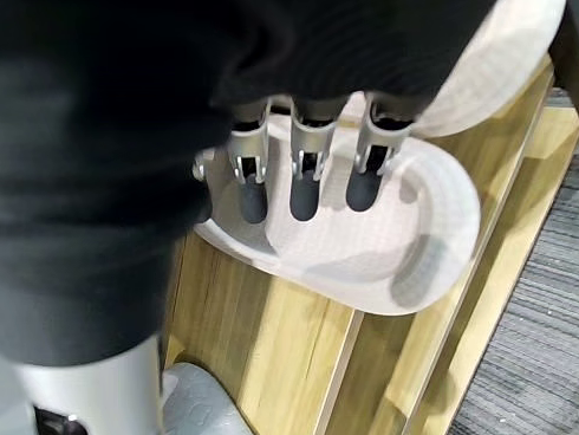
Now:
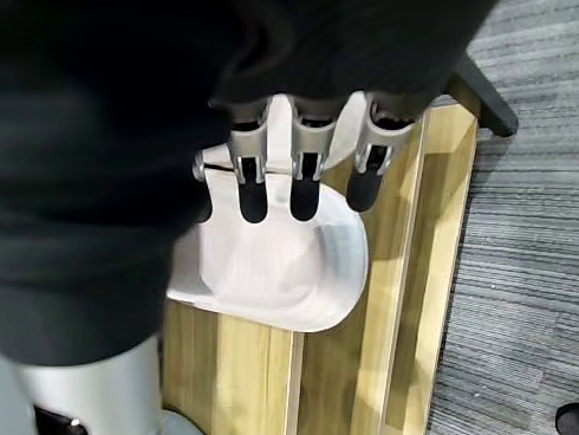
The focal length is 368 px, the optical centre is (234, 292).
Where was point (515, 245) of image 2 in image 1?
out of view
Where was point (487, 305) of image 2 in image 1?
[537, 331]
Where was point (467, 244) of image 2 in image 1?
[532, 262]
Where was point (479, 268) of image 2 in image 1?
[538, 291]
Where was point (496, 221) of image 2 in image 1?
[570, 244]
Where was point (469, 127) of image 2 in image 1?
[570, 134]
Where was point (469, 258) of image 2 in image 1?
[531, 277]
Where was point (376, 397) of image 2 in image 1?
[406, 400]
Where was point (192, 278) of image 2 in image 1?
[257, 233]
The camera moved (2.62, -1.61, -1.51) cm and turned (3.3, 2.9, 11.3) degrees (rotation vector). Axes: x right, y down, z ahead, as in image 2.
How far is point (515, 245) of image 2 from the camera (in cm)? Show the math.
In image 1: out of view, so can't triangulate
Depth by eye ≈ 51.6 cm
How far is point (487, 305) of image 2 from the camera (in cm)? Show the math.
In image 1: (537, 331)
Lens distortion: small
With the camera's turn undone = (537, 331) rotated by (-3.3, -2.9, -11.3) degrees = (512, 294)
Disparity in x = 512 - 487 = 25 px
Pixels from centre = 512 - 234 = 278 px
Depth = (focal length × move right - pixels from centre × move ahead) / disparity = (368 × 2.62 - 278 × (-1.51)) / 25 = (964.16 - (-419.78)) / 25 = 1383.94 / 25 = 55.4 cm
